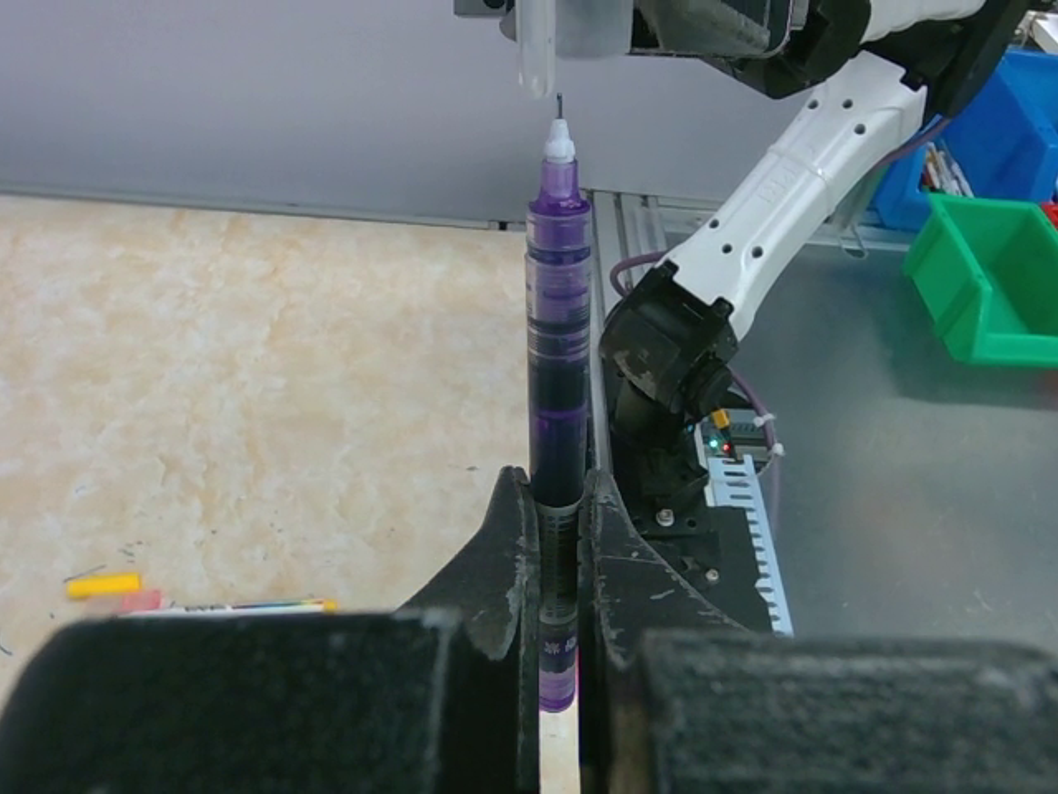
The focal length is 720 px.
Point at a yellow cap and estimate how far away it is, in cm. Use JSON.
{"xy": [104, 583], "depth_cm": 44.4}
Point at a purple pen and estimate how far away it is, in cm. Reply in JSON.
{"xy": [557, 331], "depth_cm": 10.6}
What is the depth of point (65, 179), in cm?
72.5
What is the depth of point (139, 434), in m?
0.522
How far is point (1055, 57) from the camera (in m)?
0.864
